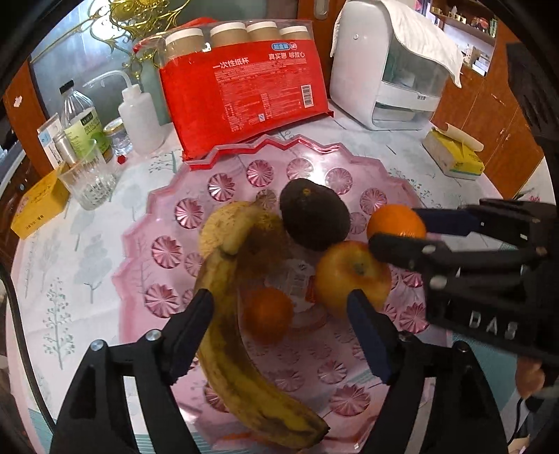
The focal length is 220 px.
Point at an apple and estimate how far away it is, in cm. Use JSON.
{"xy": [349, 272], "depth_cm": 14.4}
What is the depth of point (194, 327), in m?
0.08
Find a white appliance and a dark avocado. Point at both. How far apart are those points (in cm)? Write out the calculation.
White appliance: at (387, 70), depth ≈ 24.7 cm
Dark avocado: at (314, 218), depth ≈ 15.6 cm
Offset in the image plane ≈ 31.2 cm
Depth offset = 24.7 − 15.6 = 9.1 cm
Straight-line distance = √(offset in the image plane² + depth offset²) = √(31.2² + 9.1²) = 32.5 cm
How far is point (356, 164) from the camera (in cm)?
20.8
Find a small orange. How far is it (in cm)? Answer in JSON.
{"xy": [267, 314], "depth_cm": 14.2}
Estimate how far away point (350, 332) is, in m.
0.16
